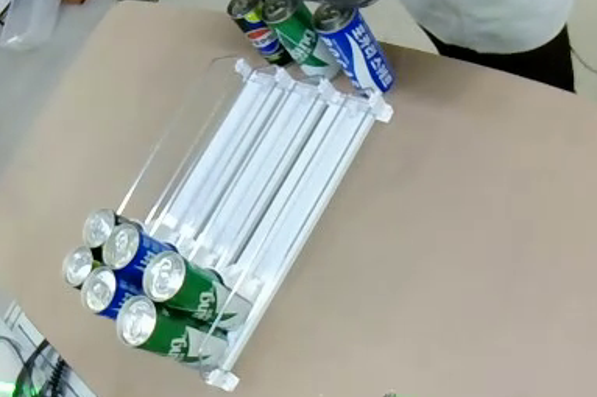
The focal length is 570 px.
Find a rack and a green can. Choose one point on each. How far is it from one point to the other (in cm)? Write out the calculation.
Rack: at (242, 203), depth ≈ 71.2 cm
Green can: at (148, 329), depth ≈ 53.7 cm
Offset in the image plane ≈ 16.0 cm
Depth offset = 71.2 - 53.7 = 17.5 cm
Straight-line distance = √(offset in the image plane² + depth offset²) = √(16.0² + 17.5²) = 23.7 cm
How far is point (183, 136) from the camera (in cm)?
82.6
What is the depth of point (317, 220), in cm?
64.6
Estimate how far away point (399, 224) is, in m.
0.590
